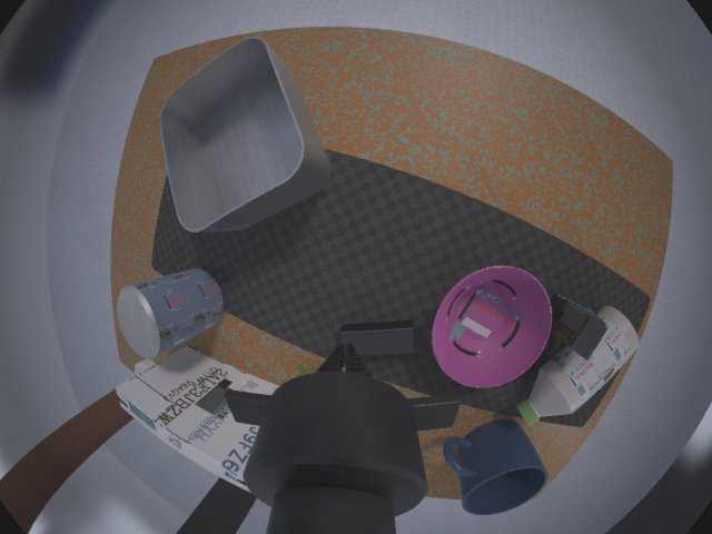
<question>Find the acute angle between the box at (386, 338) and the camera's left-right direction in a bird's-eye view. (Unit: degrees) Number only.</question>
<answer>7</answer>
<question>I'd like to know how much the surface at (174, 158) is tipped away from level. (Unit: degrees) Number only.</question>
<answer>90</answer>
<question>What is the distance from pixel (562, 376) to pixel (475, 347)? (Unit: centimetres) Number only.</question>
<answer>9.7</answer>
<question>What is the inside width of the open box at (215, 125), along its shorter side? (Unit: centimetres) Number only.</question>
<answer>13.1</answer>
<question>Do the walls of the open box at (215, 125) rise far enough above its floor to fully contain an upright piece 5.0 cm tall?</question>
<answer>yes</answer>
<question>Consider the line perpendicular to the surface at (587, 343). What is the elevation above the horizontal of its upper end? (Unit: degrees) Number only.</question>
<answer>90</answer>
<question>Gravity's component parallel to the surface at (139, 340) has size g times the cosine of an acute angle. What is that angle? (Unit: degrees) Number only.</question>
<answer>90</answer>
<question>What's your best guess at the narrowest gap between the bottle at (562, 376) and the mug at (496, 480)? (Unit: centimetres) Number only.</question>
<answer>2.0</answer>
